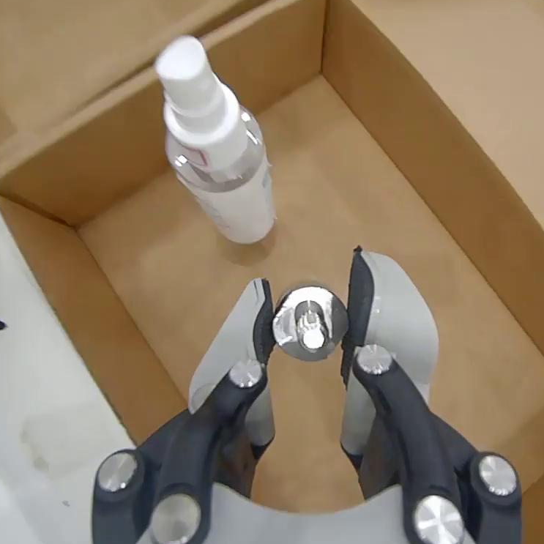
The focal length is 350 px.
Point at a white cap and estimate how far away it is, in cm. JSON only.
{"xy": [193, 84], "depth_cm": 9.9}
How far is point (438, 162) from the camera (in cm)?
20.7
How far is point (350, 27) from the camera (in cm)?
19.9
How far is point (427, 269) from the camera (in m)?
0.23
